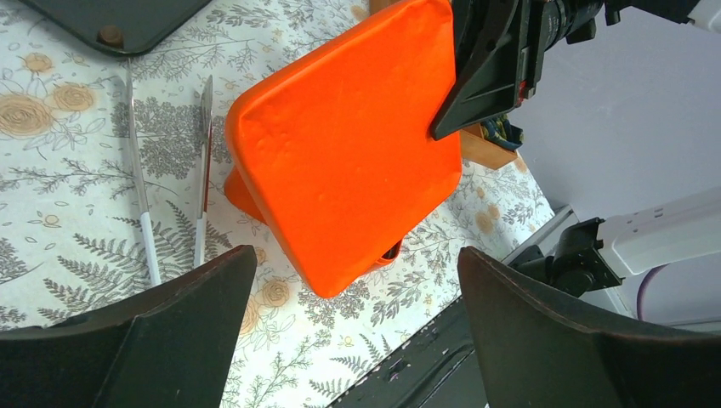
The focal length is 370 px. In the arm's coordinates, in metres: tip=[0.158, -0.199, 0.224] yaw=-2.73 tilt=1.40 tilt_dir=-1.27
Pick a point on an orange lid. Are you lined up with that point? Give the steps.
Orange lid: pixel (349, 173)
Where the gripper would land if lowered vertically: (223, 333)
Error right in the image ≈ 0.036 m
Error up in the image ≈ 0.092 m
Image right, in the arm's axes = (cos(yaw), sin(yaw)) = (cos(-2.73), sin(-2.73)) = (-0.916, -0.400)
Image up, in the arm's axes = (-sin(yaw), cos(yaw)) = (0.400, -0.916)
Move = error right × image right + error up × image up = 0.036 × (-0.916, -0.400) + 0.092 × (0.400, -0.916) = (0.004, -0.099) m
Goal = tip + move = (0.158, -0.199) + (0.004, -0.099) = (0.162, -0.298) m
Distance to move = √(0.004² + (-0.099)²) = 0.099 m
Lined up (within 0.02 m)? 0.099 ≥ 0.02, so no
